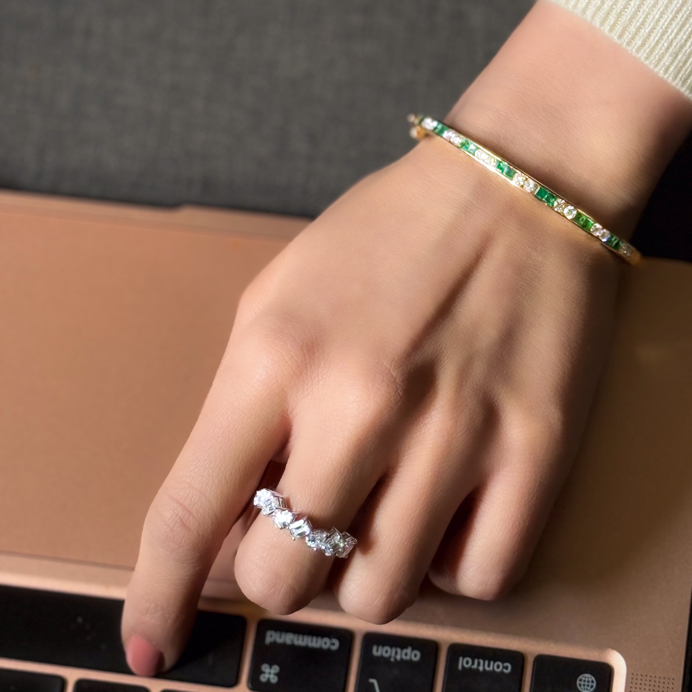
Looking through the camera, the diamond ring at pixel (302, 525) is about 20.6 cm away.
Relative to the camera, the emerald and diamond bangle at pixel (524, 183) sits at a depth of 21.7 cm.
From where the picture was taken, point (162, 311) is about 23.9 cm away.
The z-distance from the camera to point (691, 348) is 23.5 cm.
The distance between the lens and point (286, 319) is 21.5 cm.
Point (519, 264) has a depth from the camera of 22.0 cm.
